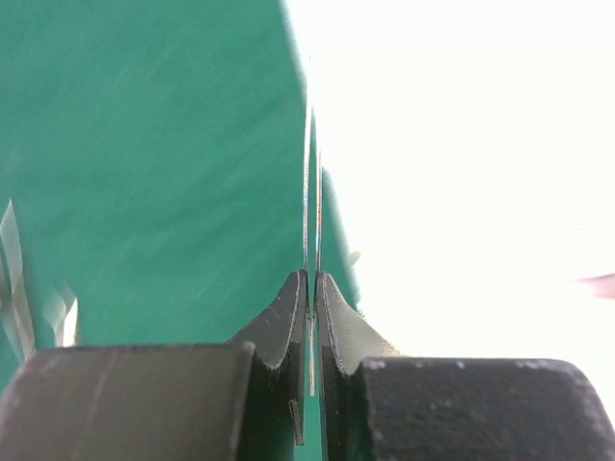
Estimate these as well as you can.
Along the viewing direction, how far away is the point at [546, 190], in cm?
22 centimeters.
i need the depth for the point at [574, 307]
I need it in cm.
23 centimeters.
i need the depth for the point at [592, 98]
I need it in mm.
211 millimeters.
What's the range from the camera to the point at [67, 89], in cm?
24 centimeters.
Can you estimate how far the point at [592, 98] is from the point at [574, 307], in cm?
12 centimeters.
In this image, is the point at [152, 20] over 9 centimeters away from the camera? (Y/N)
Y.
